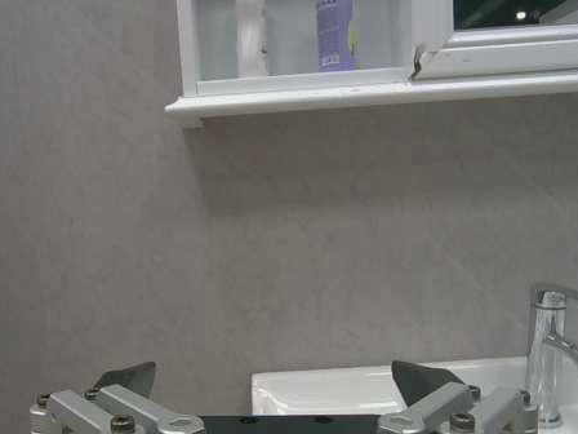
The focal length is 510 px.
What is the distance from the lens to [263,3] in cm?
64.8

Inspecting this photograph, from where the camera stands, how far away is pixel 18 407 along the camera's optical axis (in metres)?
0.718

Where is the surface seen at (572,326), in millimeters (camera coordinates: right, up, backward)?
(412, -160, -755)

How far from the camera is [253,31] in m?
0.639

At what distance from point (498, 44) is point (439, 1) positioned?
0.276 ft

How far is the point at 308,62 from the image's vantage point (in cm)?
71.4

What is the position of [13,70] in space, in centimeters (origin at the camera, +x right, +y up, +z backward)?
(-38.9, 20.8, -69.8)

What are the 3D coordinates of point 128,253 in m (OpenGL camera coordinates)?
(-0.233, -0.053, -0.716)

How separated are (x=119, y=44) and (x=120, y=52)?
0.42 inches

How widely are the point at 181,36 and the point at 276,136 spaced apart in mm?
184

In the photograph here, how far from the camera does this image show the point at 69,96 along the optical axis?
703 millimetres

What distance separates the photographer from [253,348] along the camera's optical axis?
0.731 m

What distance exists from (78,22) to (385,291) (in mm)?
575

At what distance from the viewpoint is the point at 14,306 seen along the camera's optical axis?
0.711 m

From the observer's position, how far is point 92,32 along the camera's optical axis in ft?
2.300

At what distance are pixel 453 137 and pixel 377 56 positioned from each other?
154mm

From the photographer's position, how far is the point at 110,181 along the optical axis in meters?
0.710

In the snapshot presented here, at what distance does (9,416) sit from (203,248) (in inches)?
15.68
